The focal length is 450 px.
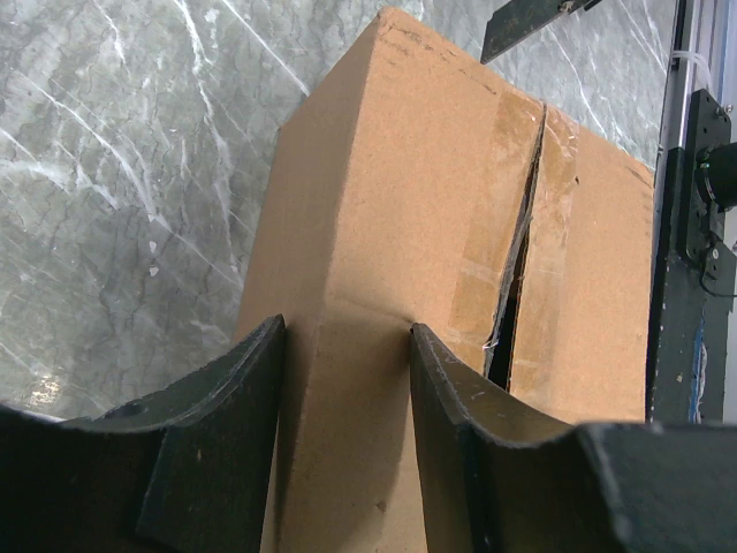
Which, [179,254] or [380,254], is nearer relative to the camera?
[380,254]

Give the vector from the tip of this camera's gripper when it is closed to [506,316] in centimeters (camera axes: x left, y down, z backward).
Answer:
(-5.8, -0.4, -1.9)

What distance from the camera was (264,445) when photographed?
115mm

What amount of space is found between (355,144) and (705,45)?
0.580 meters

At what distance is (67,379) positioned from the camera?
18.0 cm

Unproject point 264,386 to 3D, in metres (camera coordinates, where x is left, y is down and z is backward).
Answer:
(0.026, 0.027, -0.115)

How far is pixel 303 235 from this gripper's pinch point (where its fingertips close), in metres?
0.037

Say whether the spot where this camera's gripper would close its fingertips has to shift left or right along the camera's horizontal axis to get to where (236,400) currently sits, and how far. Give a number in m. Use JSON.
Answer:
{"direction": "left", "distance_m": 0.021}

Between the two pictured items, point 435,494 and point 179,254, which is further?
point 179,254

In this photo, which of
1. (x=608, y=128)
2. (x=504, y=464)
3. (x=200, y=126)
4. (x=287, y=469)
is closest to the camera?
(x=504, y=464)

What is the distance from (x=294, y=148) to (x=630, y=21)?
1.383 feet

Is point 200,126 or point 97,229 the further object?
point 200,126

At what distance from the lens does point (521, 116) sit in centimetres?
17.4

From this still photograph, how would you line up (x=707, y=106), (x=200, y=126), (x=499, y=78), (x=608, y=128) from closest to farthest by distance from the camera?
1. (x=499, y=78)
2. (x=200, y=126)
3. (x=608, y=128)
4. (x=707, y=106)

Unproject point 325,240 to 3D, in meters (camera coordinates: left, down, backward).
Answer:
(0.013, -0.012, -0.137)

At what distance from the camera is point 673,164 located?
44.7cm

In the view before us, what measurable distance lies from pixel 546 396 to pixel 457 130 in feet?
0.341

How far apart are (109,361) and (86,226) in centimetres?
5.8

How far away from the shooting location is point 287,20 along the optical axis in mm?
246

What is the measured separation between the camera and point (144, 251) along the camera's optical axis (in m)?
0.199

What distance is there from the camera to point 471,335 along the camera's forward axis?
0.521 feet

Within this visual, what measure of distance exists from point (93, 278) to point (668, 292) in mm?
453

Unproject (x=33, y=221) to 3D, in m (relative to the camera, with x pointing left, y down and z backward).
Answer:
(0.134, -0.023, -0.179)

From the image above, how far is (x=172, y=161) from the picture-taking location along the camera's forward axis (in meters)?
0.208

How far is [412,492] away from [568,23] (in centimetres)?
40.6

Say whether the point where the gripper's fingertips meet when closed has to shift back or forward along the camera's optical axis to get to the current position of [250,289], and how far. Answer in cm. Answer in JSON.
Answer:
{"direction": "forward", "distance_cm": 5.7}

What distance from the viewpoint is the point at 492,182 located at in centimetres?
16.5
